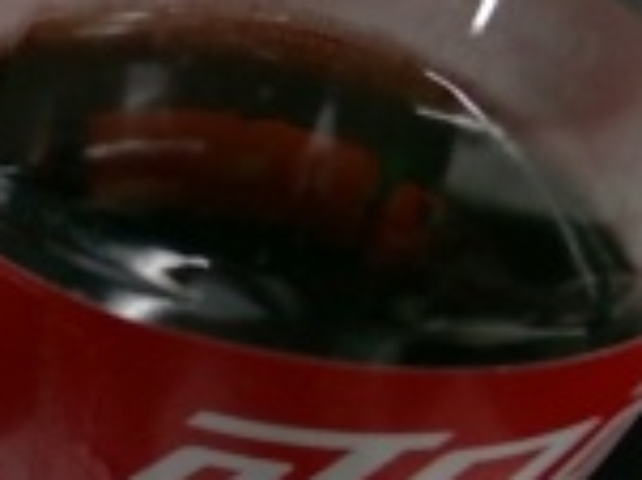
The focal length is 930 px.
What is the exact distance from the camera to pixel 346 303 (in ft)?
0.17

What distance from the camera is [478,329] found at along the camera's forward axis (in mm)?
55

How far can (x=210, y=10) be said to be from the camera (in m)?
0.06

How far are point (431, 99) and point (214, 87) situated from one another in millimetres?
13

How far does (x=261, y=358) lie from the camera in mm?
52

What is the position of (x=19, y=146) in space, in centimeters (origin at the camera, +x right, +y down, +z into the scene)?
(-1.8, -0.6, 5.3)

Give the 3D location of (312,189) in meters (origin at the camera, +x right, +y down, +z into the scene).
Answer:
(-0.001, -0.003, 0.055)

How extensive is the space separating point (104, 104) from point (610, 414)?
3.8 cm

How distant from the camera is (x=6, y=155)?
53 mm

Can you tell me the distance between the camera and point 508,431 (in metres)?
0.06

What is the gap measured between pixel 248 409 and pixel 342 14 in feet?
0.08

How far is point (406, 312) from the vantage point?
0.05 meters

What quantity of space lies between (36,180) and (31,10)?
1.1cm

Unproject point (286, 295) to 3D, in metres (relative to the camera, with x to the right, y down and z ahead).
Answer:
(-0.002, 0.003, 0.053)

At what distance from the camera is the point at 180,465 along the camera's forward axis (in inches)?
2.23

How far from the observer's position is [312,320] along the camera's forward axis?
0.05 m
